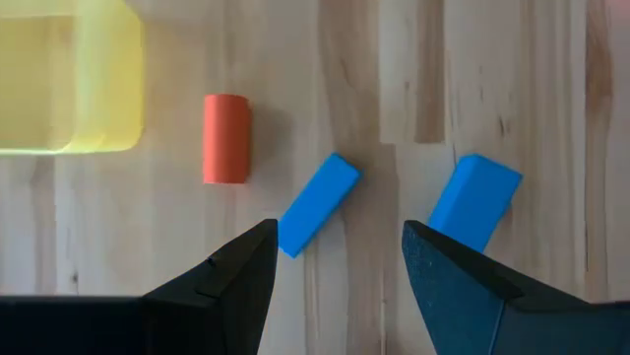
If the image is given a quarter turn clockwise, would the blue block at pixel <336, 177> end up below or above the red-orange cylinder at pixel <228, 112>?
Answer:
below
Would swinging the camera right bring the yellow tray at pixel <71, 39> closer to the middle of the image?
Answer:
no
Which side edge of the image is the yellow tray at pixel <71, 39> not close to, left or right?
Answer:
right
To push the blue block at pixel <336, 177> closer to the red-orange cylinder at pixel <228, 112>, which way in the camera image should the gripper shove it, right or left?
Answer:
left
